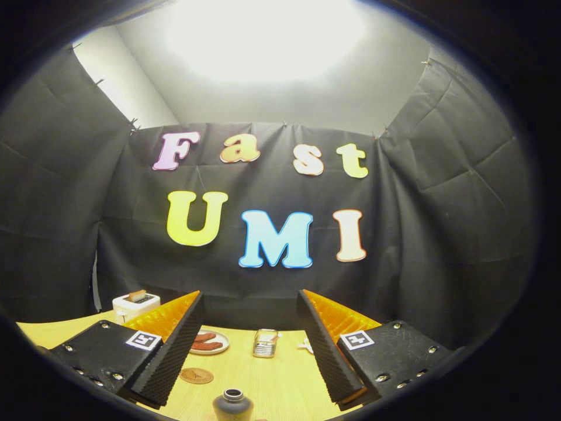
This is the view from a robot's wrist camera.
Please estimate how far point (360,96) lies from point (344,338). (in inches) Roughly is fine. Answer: I get 101 inches.
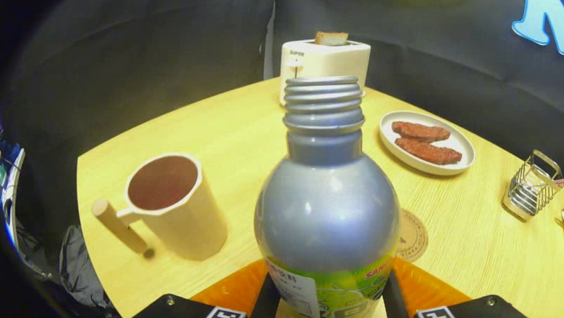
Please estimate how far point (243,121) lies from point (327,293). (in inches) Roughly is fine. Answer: I get 18 inches.
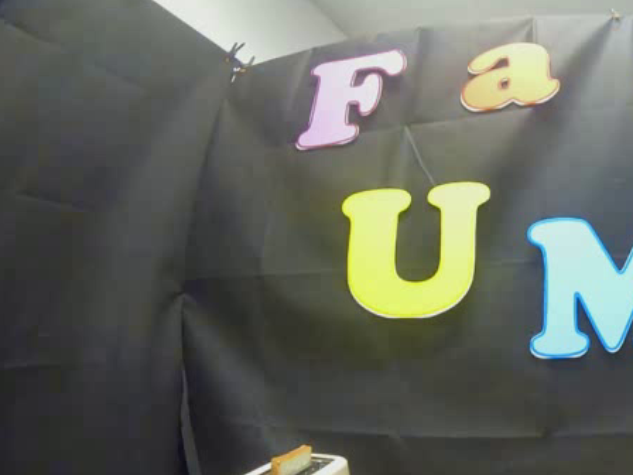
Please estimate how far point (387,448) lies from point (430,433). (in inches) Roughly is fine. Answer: I get 4 inches.
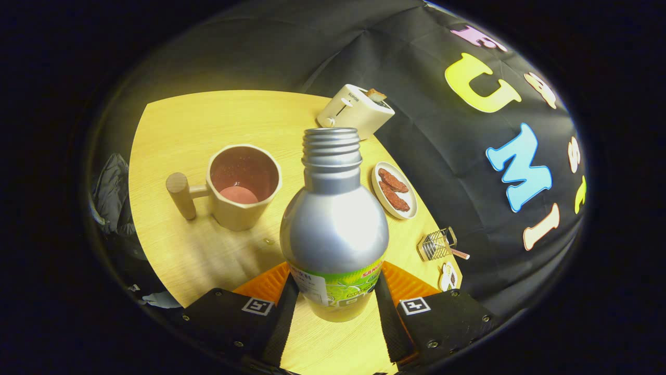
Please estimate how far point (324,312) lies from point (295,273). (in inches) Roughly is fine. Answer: I get 3 inches.
